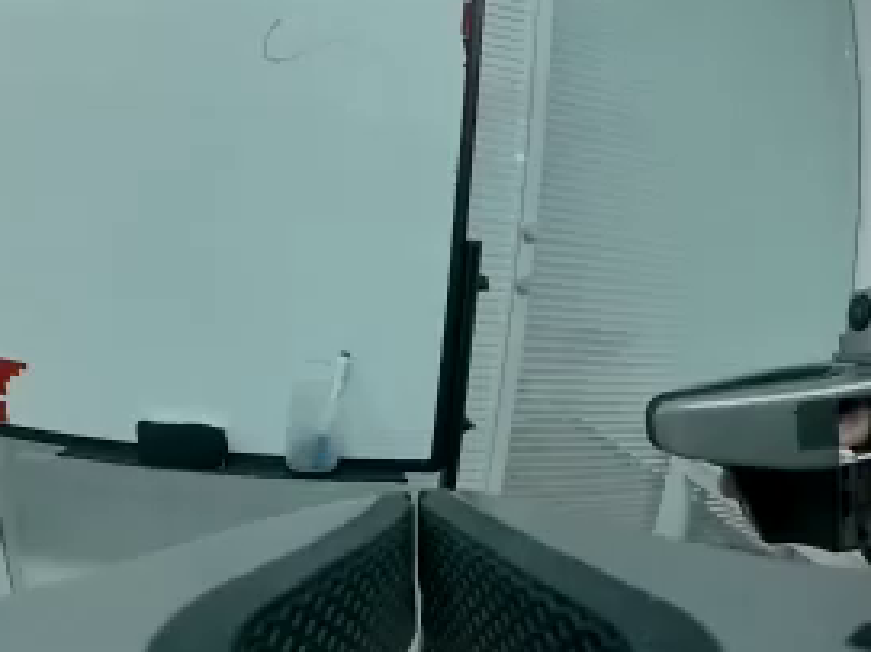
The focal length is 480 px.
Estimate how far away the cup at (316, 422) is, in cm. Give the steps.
Real span ≈ 14.8 cm
Opposite edges: (310, 474), (324, 360)
Span in pixels = √((324 − 310)² + (474 − 360)²) = 115 px
Depth = focal length × real span / span in pixels = 480 × 14.8 / 115 = 61.8 cm
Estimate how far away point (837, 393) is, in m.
0.14
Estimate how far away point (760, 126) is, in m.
1.03
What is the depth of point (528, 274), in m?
0.96
